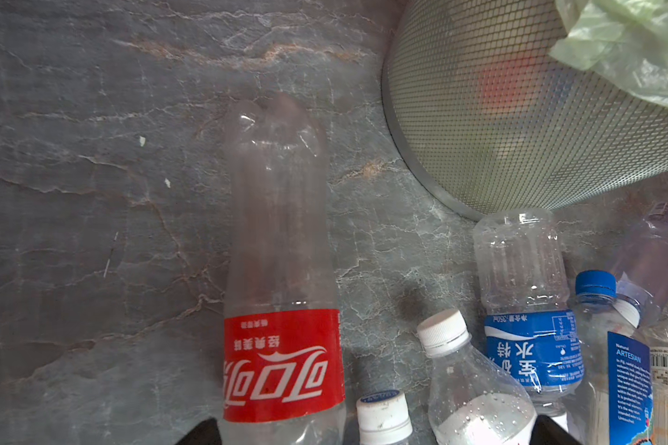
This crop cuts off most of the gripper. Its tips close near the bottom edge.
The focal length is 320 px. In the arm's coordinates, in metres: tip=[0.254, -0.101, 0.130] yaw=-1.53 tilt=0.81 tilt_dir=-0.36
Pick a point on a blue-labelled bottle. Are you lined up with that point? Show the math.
Blue-labelled bottle: pixel (529, 323)
Where the gripper would land if it went straight down: (321, 404)
Error right in the image ≈ 0.147 m
Error up in the image ≈ 0.039 m
Image right, in the arm's axes = (cos(yaw), sin(yaw)) = (cos(-1.53), sin(-1.53)) = (0.041, -0.999)
Image up, in the arm's axes = (-sin(yaw), cos(yaw)) = (0.999, 0.041)
Move = error right * image right + error up * image up = 0.147 * (0.041, -0.999) + 0.039 * (0.999, 0.041) = (0.045, -0.145) m
Target = tip + move = (0.254, -0.101) + (0.045, -0.145) = (0.299, -0.246) m
Distance to move = sqrt(0.045^2 + (-0.145)^2) = 0.152 m
Lined up (within 0.02 m)? 0.152 >= 0.02, so no
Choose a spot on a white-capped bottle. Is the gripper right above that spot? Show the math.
White-capped bottle: pixel (482, 416)
Where the gripper would land if it went straight down: (321, 404)
Error right in the image ≈ 0.099 m
Error up in the image ≈ -0.013 m
Image right, in the arm's axes = (cos(yaw), sin(yaw)) = (cos(-1.53), sin(-1.53)) = (0.041, -0.999)
Image up, in the arm's axes = (-sin(yaw), cos(yaw)) = (0.999, 0.041)
Move = error right * image right + error up * image up = 0.099 * (0.041, -0.999) + (-0.013) * (0.999, 0.041) = (-0.009, -0.099) m
Target = tip + move = (0.254, -0.101) + (-0.009, -0.099) = (0.245, -0.200) m
Distance to move = sqrt((-0.009)^2 + (-0.099)^2) = 0.099 m
Lined up (within 0.02 m)? 0.099 >= 0.02, so no
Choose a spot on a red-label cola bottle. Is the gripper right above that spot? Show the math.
Red-label cola bottle: pixel (283, 369)
Where the gripper would land if it went straight down: (321, 404)
Error right in the image ≈ -0.018 m
Error up in the image ≈ 0.016 m
Image right, in the arm's axes = (cos(yaw), sin(yaw)) = (cos(-1.53), sin(-1.53)) = (0.041, -0.999)
Image up, in the arm's axes = (-sin(yaw), cos(yaw)) = (0.999, 0.041)
Move = error right * image right + error up * image up = -0.018 * (0.041, -0.999) + 0.016 * (0.999, 0.041) = (0.015, 0.019) m
Target = tip + move = (0.254, -0.101) + (0.015, 0.019) = (0.269, -0.082) m
Distance to move = sqrt(0.015^2 + 0.019^2) = 0.024 m
Lined up (within 0.02 m)? 0.024 >= 0.02, so no
